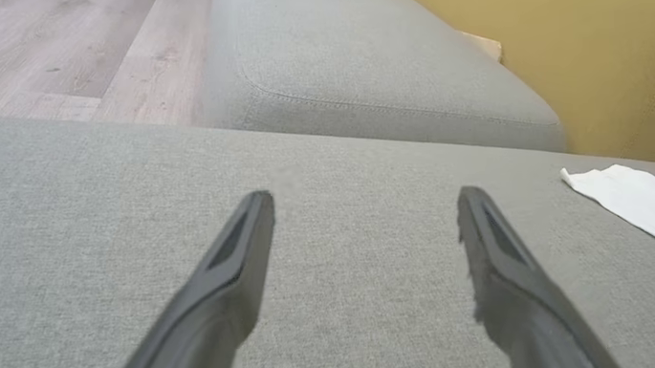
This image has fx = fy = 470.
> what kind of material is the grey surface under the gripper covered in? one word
fabric
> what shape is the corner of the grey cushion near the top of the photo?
it's rounded, with a soft curved edge.
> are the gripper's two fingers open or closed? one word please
open
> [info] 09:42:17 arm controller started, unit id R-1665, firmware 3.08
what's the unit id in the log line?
it's R-1665
> Distance of the spot near column 610, row 10 from the lens, in cm? Leave out the unit.
72.3
